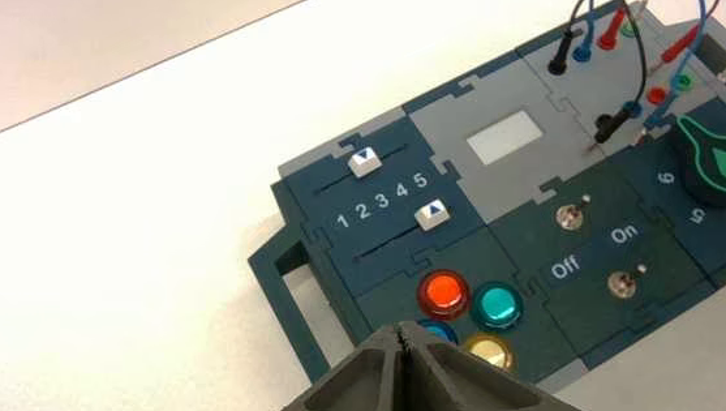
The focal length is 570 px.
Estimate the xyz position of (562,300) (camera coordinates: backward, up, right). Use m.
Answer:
(-0.345, -0.059, 0.123)

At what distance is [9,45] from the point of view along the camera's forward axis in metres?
0.452

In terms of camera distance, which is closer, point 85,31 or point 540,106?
point 540,106

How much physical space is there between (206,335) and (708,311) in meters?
0.369

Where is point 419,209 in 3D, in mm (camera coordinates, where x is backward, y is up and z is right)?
(-375, -3, 37)

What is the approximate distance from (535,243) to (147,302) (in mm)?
283

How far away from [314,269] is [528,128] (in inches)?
7.02

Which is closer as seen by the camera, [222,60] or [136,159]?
[136,159]

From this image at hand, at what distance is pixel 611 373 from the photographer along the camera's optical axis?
390 mm

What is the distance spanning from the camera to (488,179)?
38.4 cm

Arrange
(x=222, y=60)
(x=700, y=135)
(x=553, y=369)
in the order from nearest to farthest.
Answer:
(x=553, y=369), (x=700, y=135), (x=222, y=60)

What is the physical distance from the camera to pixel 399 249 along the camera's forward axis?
1.190 ft

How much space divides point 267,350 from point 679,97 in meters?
0.346

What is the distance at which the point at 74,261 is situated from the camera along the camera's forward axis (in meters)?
0.437

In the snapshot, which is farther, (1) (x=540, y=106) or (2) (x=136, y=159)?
(2) (x=136, y=159)

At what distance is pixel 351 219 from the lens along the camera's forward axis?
37.3 centimetres

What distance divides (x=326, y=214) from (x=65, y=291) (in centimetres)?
21.8

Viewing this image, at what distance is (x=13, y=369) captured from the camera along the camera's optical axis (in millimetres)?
401

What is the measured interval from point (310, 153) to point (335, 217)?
51 mm

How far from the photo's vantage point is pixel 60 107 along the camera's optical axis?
503 mm

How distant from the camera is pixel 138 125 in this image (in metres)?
0.492

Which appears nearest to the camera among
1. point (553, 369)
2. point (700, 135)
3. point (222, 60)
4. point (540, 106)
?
point (553, 369)

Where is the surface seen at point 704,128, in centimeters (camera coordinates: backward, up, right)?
(-37.1, 5.0, 22.2)
